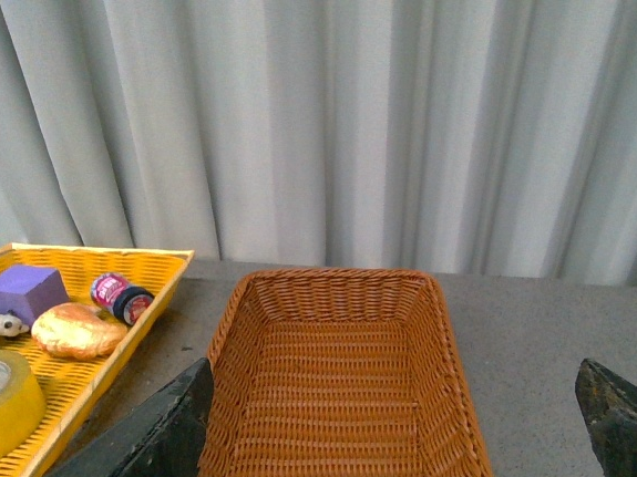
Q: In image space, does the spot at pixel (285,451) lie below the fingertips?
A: Yes.
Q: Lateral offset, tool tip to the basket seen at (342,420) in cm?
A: left: 1.5
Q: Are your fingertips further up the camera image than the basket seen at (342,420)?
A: Yes.
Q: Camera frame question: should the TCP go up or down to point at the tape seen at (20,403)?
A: down
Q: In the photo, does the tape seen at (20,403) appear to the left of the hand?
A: Yes.
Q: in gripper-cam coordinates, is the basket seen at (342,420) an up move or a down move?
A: down
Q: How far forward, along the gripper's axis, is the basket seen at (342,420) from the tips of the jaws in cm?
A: 21.9
